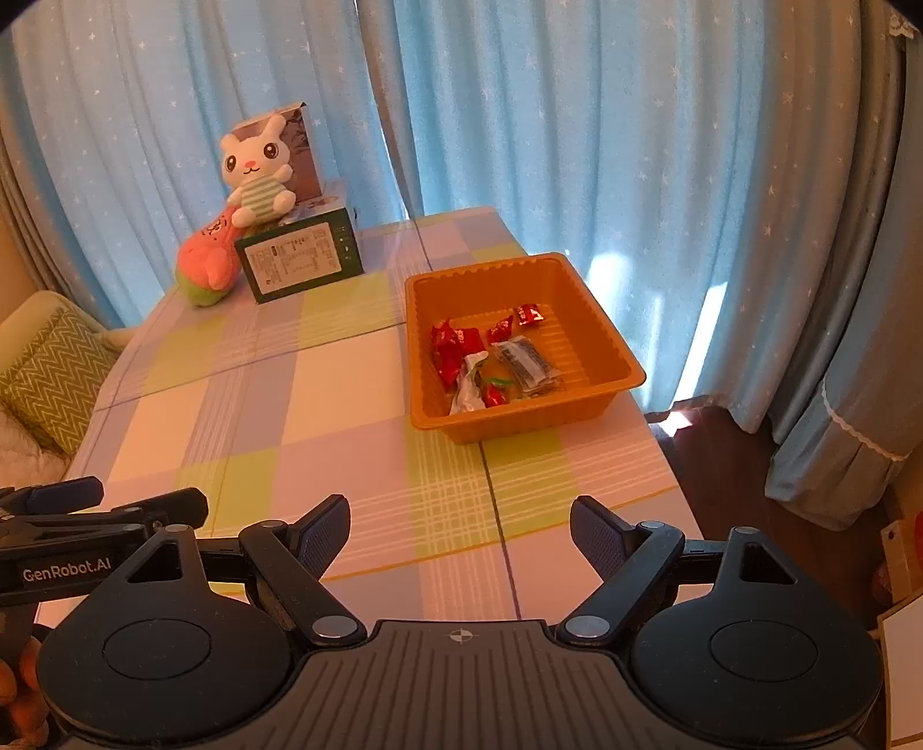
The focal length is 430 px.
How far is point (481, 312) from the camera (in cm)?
57.8
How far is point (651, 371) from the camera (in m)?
1.162
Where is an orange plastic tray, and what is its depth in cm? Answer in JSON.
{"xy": [575, 337], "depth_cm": 49.9}
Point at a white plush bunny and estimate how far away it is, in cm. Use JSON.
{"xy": [254, 168], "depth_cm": 57.9}
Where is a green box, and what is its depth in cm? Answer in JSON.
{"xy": [309, 248], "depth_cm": 66.2}
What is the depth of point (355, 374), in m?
0.529
